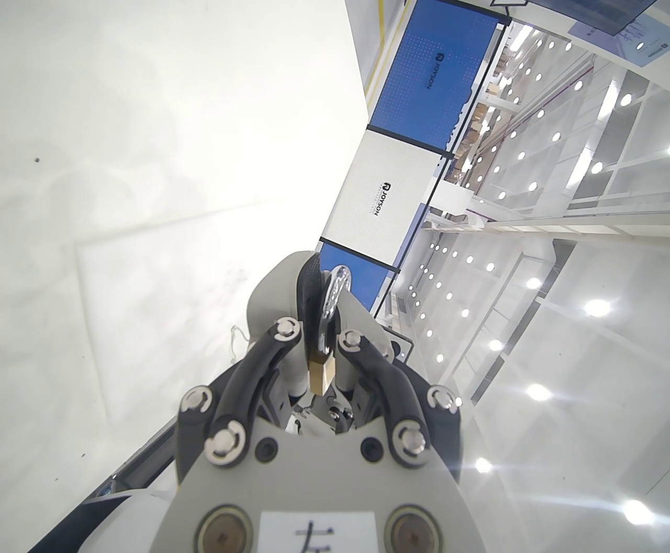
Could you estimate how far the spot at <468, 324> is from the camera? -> roughly 9.53 m
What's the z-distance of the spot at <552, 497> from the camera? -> roughly 4.78 m
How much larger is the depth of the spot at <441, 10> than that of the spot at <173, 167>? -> roughly 2.07 m
